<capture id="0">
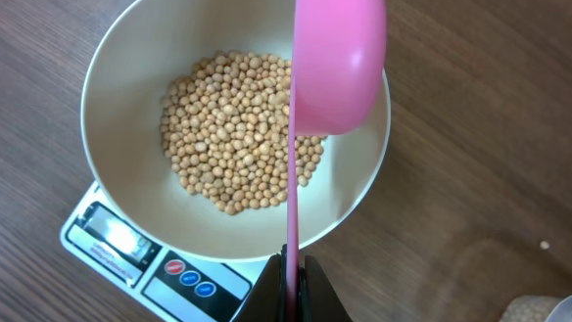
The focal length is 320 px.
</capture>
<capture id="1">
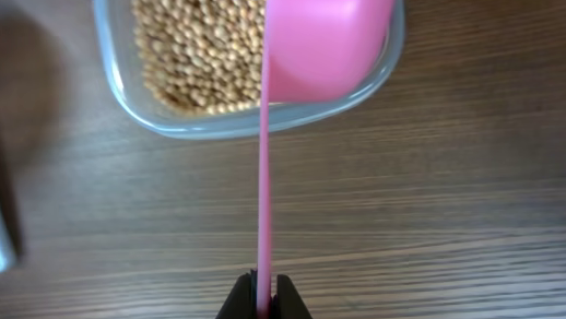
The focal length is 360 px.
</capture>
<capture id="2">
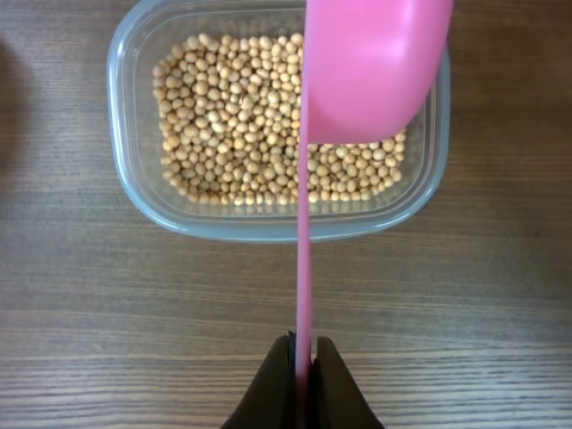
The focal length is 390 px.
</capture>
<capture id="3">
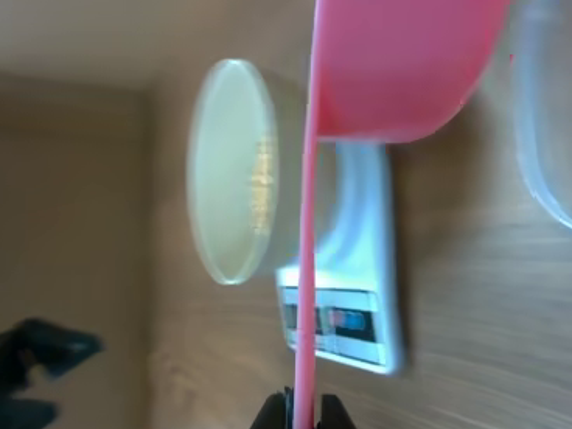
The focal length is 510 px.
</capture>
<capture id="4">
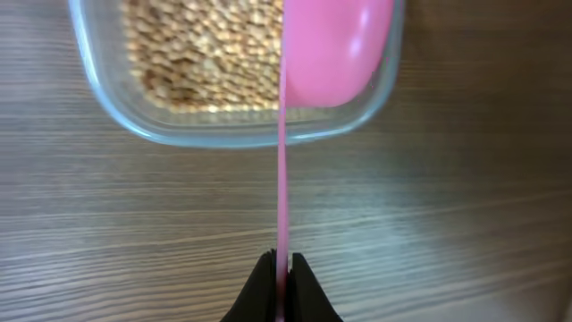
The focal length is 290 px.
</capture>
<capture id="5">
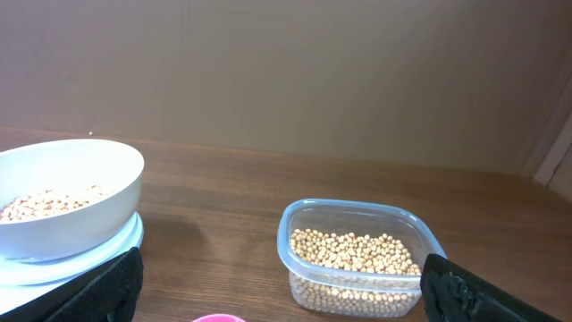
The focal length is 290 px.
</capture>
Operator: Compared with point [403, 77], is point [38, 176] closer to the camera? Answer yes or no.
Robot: yes
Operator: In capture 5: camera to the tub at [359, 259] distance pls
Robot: 0.319 meters
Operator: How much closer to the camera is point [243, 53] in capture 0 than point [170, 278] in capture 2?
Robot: 0.037 meters
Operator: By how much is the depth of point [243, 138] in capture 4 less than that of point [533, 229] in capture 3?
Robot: 0.103 meters
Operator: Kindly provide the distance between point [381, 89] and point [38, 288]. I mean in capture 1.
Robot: 0.326 meters
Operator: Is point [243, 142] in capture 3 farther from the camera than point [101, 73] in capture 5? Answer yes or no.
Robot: no
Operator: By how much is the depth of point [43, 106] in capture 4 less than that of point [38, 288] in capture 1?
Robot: 0.098 meters
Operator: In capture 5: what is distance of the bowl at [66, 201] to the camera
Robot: 0.316 meters
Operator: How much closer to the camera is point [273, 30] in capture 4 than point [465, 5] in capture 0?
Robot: 0.114 meters
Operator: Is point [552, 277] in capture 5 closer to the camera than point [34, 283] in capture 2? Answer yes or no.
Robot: no
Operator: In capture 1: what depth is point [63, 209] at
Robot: 0.283 meters
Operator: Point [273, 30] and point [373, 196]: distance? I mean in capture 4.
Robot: 0.180 meters
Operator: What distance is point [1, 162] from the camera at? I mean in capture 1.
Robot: 0.285 meters
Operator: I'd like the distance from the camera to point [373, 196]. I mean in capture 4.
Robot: 0.282 meters
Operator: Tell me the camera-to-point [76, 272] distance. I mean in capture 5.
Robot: 0.272 meters
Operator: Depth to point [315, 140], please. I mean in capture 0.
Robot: 0.230 meters
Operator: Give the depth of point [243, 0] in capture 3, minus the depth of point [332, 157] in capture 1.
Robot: 0.378 meters
